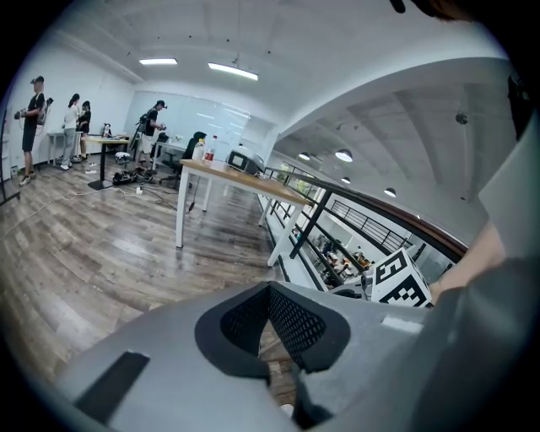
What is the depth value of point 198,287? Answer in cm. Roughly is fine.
It's about 79 cm away.
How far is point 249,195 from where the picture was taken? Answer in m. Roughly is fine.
Estimated at 3.77 m.
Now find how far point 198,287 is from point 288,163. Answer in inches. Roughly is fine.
Somewhere around 280 in.
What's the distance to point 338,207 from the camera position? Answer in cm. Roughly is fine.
I'd say 772 cm.
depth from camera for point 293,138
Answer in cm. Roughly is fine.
596 cm.
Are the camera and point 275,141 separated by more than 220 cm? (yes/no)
Yes
